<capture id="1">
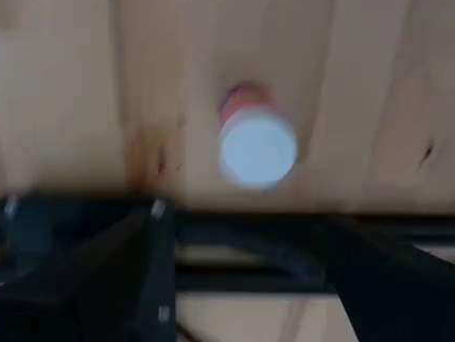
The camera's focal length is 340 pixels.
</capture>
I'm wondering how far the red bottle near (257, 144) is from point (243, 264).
about 152 mm
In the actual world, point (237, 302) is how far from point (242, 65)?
about 222 mm
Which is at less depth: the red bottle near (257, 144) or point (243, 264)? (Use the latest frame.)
the red bottle near (257, 144)
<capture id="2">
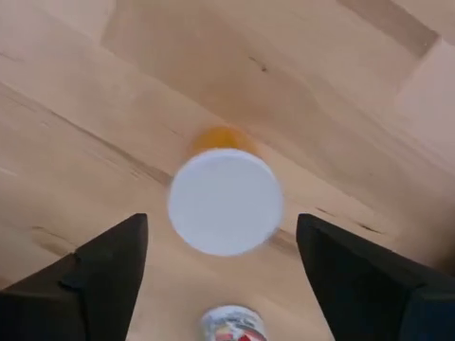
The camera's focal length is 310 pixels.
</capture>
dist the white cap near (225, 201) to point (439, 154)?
about 143 mm
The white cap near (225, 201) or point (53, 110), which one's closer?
the white cap near (225, 201)
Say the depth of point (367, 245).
about 82 mm
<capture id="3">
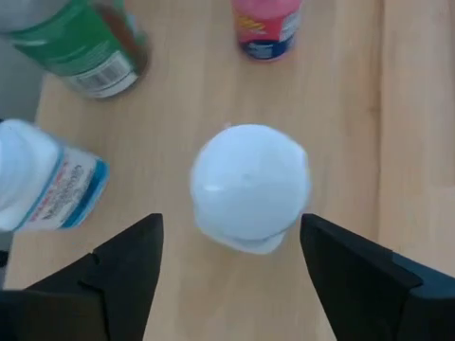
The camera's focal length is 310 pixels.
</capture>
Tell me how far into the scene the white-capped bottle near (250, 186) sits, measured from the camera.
about 94 mm
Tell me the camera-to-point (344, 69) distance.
about 344 mm
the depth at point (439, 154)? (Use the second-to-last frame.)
about 189 mm
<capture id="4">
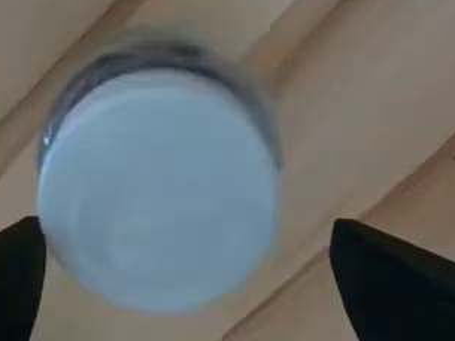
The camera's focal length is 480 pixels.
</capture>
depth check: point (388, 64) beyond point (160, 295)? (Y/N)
Y
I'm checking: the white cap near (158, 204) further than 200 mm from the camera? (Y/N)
N
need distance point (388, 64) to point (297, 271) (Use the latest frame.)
about 104 mm
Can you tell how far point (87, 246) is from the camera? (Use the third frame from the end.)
about 74 mm
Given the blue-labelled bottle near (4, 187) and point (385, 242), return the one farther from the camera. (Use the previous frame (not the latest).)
point (385, 242)
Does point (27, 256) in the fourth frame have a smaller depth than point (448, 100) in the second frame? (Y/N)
Y
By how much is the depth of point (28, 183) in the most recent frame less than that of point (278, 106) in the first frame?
38 mm
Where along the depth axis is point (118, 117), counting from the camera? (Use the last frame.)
about 89 mm
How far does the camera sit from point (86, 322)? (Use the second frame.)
about 58 mm
